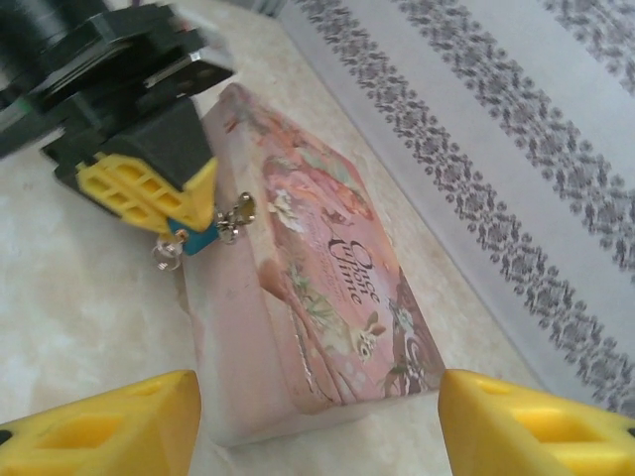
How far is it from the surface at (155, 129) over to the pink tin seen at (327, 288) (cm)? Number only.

13.3

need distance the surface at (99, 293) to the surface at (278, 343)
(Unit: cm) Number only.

15.3

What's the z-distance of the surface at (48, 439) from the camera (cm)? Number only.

6.3

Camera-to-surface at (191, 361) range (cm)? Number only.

28.6

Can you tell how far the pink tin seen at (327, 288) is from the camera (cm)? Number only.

24.7

